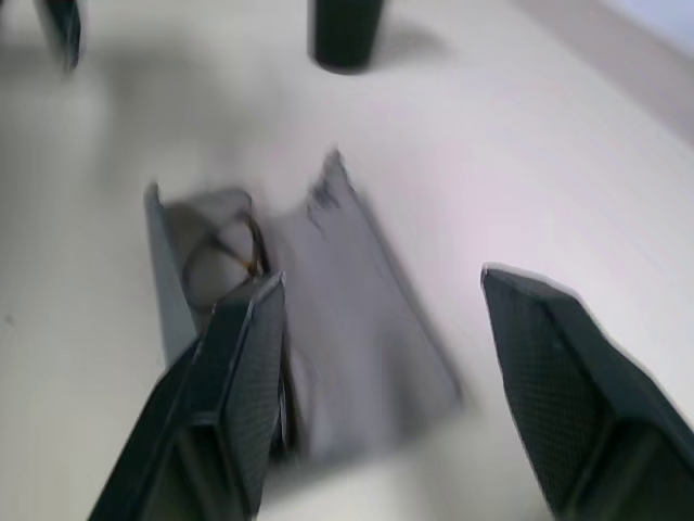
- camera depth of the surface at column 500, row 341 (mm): 94
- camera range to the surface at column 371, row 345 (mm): 215
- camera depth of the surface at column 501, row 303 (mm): 93
